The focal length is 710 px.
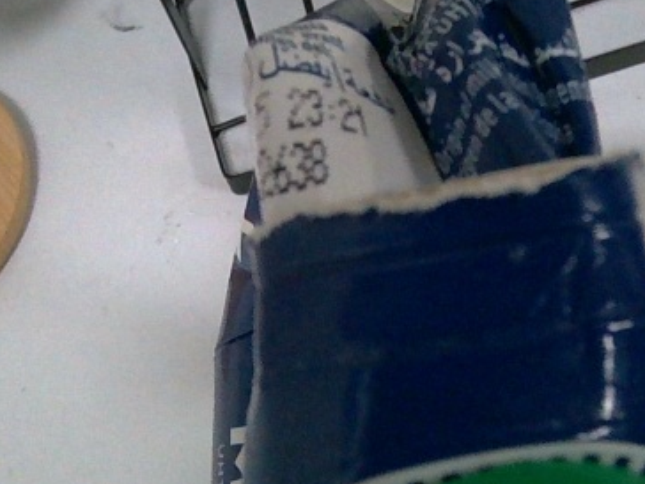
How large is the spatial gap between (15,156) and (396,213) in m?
0.27

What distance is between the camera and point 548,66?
0.06 m

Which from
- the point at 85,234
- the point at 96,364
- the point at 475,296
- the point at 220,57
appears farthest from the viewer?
the point at 220,57

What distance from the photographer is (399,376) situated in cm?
4.8

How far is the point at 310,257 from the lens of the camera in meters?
0.05

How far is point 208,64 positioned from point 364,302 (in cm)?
27.0

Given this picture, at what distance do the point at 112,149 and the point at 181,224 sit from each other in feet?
0.16

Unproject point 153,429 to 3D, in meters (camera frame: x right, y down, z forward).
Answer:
(-0.058, 0.064, 0.243)

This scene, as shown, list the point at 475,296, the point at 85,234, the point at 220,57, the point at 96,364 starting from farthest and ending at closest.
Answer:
the point at 220,57 → the point at 85,234 → the point at 96,364 → the point at 475,296

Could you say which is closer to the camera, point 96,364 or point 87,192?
point 96,364

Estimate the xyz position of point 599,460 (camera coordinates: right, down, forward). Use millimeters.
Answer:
(19, 15, 49)

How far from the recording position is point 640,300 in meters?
0.05

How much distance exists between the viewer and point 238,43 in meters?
0.30

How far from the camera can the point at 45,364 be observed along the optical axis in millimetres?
258

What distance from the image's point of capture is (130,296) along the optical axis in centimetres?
26.5

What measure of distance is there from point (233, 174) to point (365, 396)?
0.23 m

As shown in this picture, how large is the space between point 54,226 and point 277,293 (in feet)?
0.84

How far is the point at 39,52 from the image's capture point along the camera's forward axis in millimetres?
322

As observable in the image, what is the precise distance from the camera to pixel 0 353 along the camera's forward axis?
0.26 m

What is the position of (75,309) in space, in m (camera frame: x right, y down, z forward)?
(-0.092, 0.025, 0.266)

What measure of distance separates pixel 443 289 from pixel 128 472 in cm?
21.6

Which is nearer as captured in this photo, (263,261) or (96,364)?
(263,261)

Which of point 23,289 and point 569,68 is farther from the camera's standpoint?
point 23,289
